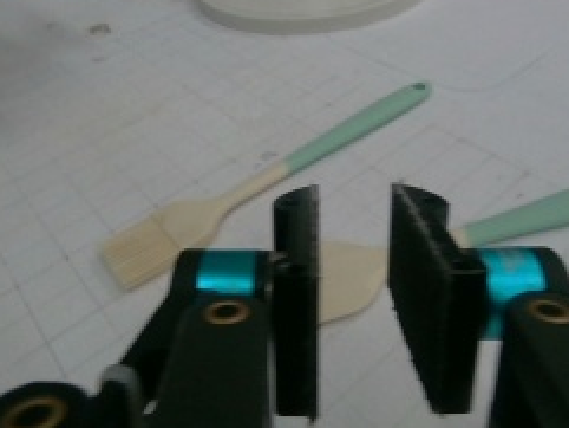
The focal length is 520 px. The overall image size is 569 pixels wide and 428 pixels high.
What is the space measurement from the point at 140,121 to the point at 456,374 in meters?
0.278

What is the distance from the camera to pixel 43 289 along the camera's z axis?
0.231 metres

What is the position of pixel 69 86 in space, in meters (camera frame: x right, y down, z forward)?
(-0.150, -0.089, 0.361)

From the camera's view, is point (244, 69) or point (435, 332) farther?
point (244, 69)

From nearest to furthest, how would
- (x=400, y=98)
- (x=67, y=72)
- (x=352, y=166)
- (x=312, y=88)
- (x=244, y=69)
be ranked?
(x=352, y=166) → (x=400, y=98) → (x=312, y=88) → (x=244, y=69) → (x=67, y=72)

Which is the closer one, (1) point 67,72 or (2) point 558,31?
(2) point 558,31

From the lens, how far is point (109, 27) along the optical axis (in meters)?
0.425

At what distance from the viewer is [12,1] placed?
498mm

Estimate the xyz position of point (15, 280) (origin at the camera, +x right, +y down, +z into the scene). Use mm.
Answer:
(-122, 30, 237)

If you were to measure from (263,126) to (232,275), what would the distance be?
226 mm

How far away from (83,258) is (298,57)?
0.196 m

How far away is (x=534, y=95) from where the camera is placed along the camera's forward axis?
28.6 centimetres

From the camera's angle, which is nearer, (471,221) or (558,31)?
(471,221)

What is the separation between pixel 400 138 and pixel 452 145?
0.090ft

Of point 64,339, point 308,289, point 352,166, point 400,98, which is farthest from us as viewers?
point 400,98

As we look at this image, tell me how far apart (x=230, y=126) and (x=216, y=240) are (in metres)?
0.090

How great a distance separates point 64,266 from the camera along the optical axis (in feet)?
0.786

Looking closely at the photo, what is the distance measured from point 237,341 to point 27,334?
185 mm

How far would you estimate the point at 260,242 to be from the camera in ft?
0.765

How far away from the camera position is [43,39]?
426 mm

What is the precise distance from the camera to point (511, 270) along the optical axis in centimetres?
7.7

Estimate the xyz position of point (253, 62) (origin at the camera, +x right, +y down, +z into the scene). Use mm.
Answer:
(-21, -104, 352)

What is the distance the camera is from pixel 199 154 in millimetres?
286
